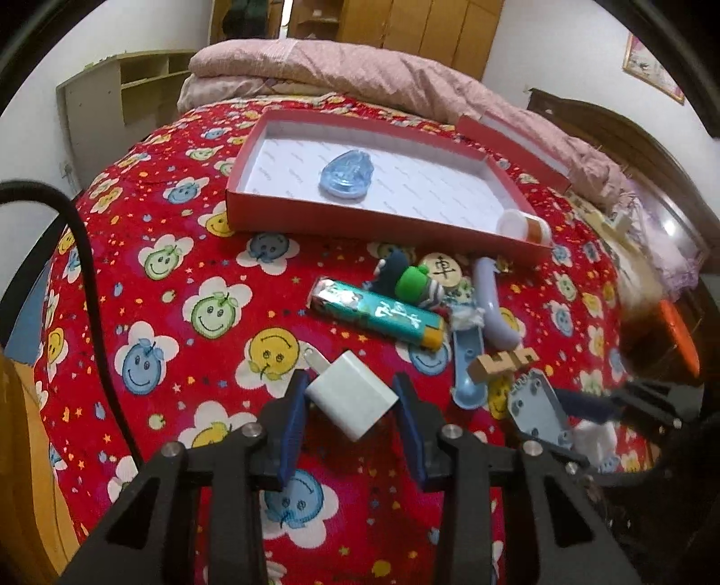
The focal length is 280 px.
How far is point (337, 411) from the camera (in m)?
0.10
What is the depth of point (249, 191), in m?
0.19
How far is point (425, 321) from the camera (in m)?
0.15
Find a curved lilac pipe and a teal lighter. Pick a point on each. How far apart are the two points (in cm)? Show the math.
Curved lilac pipe: at (503, 338), depth: about 15.4 cm
Teal lighter: at (373, 311), depth: about 15.2 cm
Offset in the image plane: about 8.6 cm
Depth offset = 15.4 - 15.2 = 0.2 cm
Straight-line distance = sqrt(offset in the image plane^2 + depth offset^2) = sqrt(8.6^2 + 0.2^2) = 8.6 cm
